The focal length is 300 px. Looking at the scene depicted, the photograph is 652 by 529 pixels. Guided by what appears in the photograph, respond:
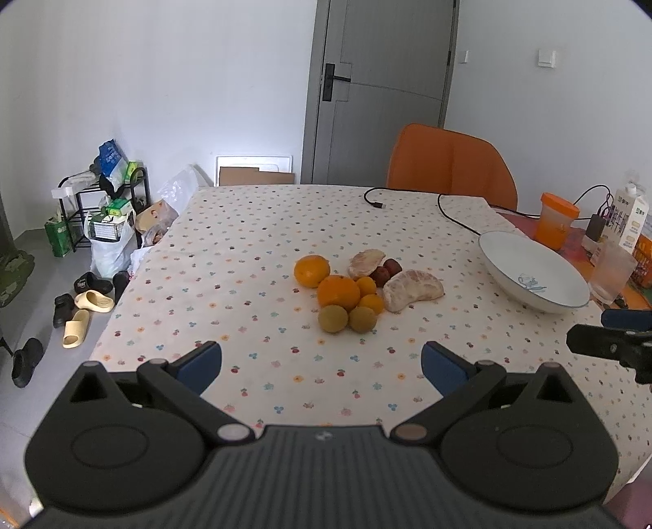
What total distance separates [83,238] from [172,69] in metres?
1.313

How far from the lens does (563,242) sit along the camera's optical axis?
535mm

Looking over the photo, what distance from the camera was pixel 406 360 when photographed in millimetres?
262

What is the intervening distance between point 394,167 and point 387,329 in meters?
0.613

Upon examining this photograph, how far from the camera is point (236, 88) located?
1447 millimetres

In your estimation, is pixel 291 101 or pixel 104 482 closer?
pixel 104 482

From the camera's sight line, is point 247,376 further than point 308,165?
No

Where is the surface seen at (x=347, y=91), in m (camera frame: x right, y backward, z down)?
(0.135, -1.531, -1.049)

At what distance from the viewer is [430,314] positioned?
31.8cm

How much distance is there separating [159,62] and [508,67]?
187.8cm

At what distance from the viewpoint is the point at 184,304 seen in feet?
0.968

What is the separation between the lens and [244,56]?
1.348m

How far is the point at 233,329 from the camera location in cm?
27.5

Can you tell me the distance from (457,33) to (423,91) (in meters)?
0.508

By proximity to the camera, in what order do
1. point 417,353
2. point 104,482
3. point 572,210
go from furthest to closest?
point 572,210 > point 417,353 > point 104,482

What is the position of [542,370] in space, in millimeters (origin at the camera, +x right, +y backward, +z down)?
(71, -76, 32)

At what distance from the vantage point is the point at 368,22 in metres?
1.294

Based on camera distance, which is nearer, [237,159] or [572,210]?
[572,210]

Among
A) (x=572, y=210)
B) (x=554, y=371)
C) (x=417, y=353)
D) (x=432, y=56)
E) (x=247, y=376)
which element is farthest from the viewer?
(x=432, y=56)

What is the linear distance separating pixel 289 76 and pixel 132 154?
42.46 inches

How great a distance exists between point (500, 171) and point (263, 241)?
83.2 cm

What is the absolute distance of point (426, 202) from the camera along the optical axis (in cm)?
63.3

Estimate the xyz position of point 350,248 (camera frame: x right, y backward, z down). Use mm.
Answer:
(37, -425, -34)
